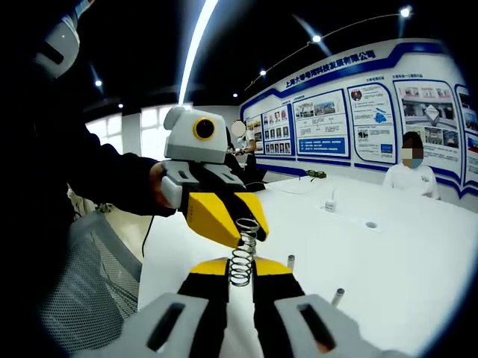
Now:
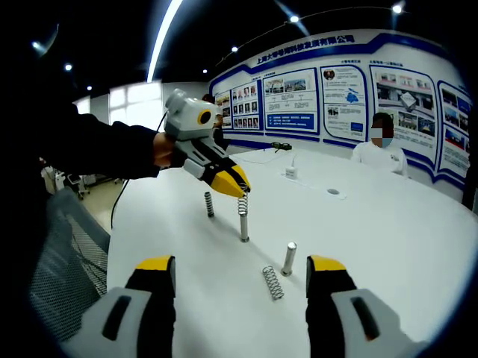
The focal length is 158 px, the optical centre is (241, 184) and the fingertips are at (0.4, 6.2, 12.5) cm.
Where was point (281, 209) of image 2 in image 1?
[324, 248]
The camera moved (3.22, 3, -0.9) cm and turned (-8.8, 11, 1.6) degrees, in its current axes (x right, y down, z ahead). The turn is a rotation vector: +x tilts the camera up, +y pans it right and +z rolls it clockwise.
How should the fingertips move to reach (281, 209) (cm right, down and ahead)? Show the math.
Same point in image 1: (324, 248)
Lens distortion: too large to triangulate
Depth by eye ≈ 35.9 cm
Right of the camera ≈ 9.4 cm
Down from the camera ≈ 6.0 cm
Offset = (right, down, depth) - fingertips = (9.4, 6.0, 35.9) - (0.4, 6.2, 12.5) = (9.0, -0.2, 23.4) cm
Would the fingertips close on that exact spot? no
